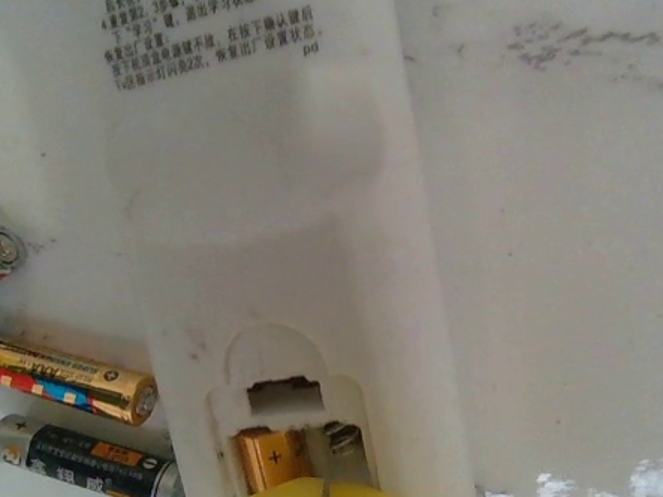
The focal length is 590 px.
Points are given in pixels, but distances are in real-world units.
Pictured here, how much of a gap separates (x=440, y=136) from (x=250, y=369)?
47mm

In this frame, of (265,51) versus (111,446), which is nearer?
(265,51)

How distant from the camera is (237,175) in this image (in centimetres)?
8.4

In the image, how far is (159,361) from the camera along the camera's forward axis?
0.309 feet

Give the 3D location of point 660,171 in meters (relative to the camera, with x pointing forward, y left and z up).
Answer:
(0.088, -0.049, 0.011)

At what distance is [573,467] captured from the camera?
9.7 cm

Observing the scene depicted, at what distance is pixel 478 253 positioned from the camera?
96 mm

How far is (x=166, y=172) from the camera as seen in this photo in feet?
0.286

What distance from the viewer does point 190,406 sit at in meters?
0.093

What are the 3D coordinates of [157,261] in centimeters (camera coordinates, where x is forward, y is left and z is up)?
(9.1, 2.7, -0.2)

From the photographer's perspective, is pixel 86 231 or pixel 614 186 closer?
pixel 614 186

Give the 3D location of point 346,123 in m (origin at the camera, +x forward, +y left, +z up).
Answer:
(0.079, -0.002, 0.016)

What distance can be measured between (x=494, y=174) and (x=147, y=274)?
57mm

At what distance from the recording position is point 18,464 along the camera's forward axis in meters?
0.117

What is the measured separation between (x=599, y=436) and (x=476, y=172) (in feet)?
0.157

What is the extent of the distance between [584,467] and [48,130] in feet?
0.376

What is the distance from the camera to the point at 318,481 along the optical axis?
0.086 m

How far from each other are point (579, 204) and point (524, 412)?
0.036 meters

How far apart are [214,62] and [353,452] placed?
6.1 centimetres

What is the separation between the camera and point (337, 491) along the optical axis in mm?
82

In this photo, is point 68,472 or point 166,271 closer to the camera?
point 166,271
